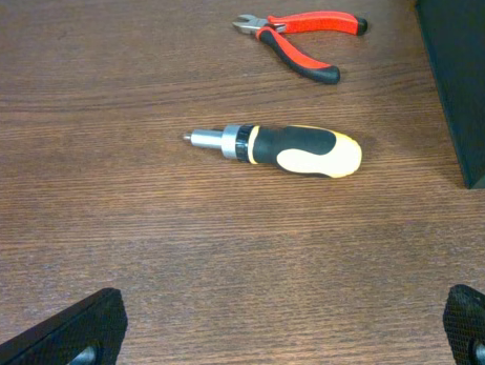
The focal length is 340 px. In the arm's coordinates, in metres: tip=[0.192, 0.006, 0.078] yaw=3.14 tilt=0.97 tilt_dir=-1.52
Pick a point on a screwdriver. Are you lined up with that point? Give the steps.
Screwdriver: at (313, 151)
Spot straight below the gripper: (297, 338)
Gap right in the picture ≈ 0.011 m
Gap up in the picture ≈ 0.096 m
Picture right, in the arm's axes = (cos(yaw), sin(yaw)) = (cos(3.14), sin(3.14)) = (-1.000, 0.002)
Picture up, in the arm's axes = (-sin(yaw), cos(yaw)) = (-0.002, -1.000)
Move = gap right × picture right + gap up × picture up = 0.011 × (-1.000, 0.002) + 0.096 × (-0.002, -1.000) = (-0.011, -0.096) m
Target = tip + move = (0.192, 0.006) + (-0.011, -0.096) = (0.181, -0.090) m
Distance to move = √((-0.011)² + (-0.096)²) = 0.097 m
Lined up (within 0.02 m)? 0.097 ≥ 0.02, so no
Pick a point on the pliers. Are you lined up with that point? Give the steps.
Pliers: at (339, 21)
Spot straight below the gripper: (297, 338)
Gap right in the picture ≈ 0.036 m
Gap up in the picture ≈ 0.235 m
Picture right, in the arm's axes = (cos(yaw), sin(yaw)) = (cos(3.14), sin(3.14)) = (-1.000, 0.002)
Picture up, in the arm's axes = (-sin(yaw), cos(yaw)) = (-0.002, -1.000)
Move = gap right × picture right + gap up × picture up = 0.036 × (-1.000, 0.002) + 0.235 × (-0.002, -1.000) = (-0.036, -0.235) m
Target = tip + move = (0.192, 0.006) + (-0.036, -0.235) = (0.156, -0.229) m
Distance to move = √((-0.036)² + (-0.235)²) = 0.238 m
Lined up (within 0.02 m)? 0.238 ≥ 0.02, so no
